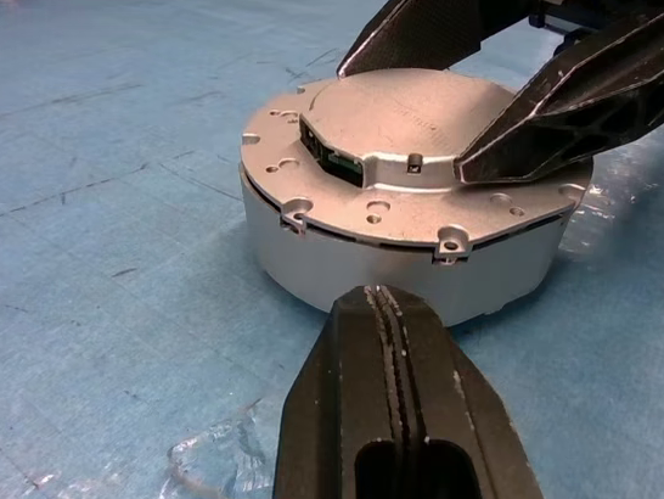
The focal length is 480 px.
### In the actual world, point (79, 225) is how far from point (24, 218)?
Roughly 2.1 cm.

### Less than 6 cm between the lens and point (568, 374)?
No.

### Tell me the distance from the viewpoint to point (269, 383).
Roughly 11.3 cm.

